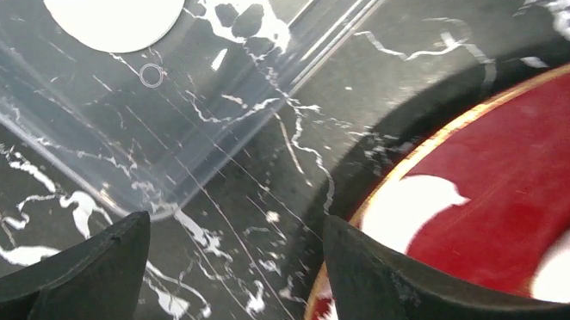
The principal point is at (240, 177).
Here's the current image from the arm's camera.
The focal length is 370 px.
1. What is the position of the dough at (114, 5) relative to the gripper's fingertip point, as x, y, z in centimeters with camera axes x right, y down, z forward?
(-5.3, -9.3, 1.3)
